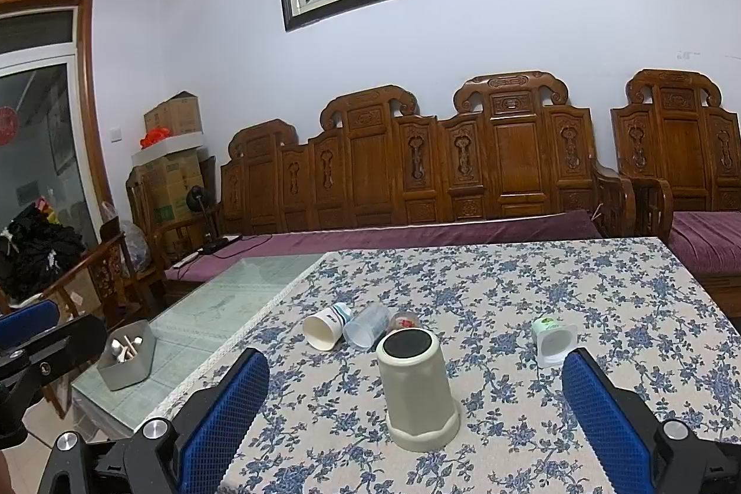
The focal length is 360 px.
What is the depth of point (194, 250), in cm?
179.5
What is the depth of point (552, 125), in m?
1.460
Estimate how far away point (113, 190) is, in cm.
173.0
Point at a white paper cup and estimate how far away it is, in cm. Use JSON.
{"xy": [323, 326], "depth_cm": 61.7}
